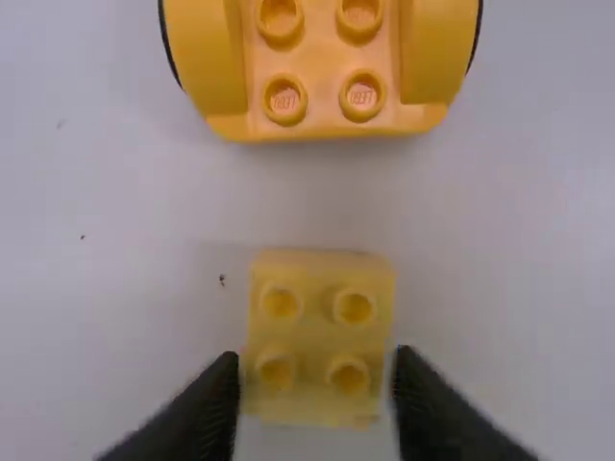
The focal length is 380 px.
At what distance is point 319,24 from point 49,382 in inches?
4.86

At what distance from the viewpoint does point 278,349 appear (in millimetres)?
84

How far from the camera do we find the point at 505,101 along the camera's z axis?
96 mm

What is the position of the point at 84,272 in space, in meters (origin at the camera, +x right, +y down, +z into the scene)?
(-0.066, 0.011, 0.106)

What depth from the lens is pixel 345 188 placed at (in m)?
0.100

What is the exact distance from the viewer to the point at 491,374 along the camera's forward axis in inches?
4.19

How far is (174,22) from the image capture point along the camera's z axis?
6.5 centimetres

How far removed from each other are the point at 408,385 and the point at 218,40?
0.080 m

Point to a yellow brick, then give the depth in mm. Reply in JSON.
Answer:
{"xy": [322, 336], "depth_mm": 85}

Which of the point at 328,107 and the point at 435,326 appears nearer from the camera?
the point at 328,107

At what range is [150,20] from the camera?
0.096m

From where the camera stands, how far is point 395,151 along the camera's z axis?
98 millimetres

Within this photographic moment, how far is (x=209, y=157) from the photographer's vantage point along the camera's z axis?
100 millimetres

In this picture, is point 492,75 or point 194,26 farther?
point 492,75

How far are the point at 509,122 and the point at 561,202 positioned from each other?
0.026 metres

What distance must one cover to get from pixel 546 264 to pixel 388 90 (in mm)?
66

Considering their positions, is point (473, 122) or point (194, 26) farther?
point (473, 122)

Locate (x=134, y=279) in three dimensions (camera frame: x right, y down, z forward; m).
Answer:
(-0.051, 0.013, 0.106)
